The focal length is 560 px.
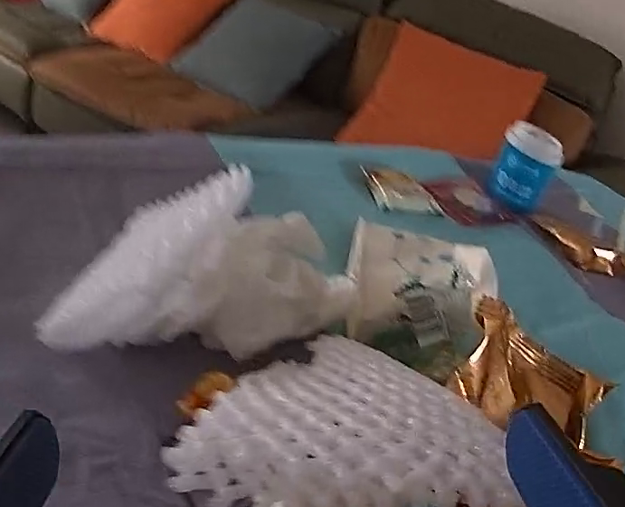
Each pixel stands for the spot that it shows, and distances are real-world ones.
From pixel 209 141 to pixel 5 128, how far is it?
159.2 centimetres

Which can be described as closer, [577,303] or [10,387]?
[10,387]

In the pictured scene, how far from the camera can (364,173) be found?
1.428ft

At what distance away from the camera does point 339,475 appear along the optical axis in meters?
0.146

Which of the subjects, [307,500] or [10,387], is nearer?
[307,500]

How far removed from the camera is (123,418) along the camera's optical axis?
0.189 metres

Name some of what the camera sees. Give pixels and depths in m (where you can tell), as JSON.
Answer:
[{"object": "crushed cup", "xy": [411, 277]}, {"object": "white foam net", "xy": [330, 440]}, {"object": "crumpled gold wrapper", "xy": [529, 377], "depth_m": 0.219}]

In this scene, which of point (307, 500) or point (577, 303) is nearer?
point (307, 500)

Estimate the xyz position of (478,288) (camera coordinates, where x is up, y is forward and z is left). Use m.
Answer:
(-0.017, 0.267, -0.082)

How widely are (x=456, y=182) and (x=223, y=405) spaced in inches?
14.63

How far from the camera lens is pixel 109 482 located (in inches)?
6.51

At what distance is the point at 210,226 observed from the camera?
225mm

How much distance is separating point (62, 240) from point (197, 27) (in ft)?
5.310

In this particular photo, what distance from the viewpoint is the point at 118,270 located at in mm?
195

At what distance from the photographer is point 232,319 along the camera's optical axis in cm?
21.3

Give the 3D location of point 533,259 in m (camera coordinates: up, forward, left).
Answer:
(-0.005, 0.416, -0.174)

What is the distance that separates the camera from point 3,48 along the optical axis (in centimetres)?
155.2

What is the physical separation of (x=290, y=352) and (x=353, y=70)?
1466 millimetres
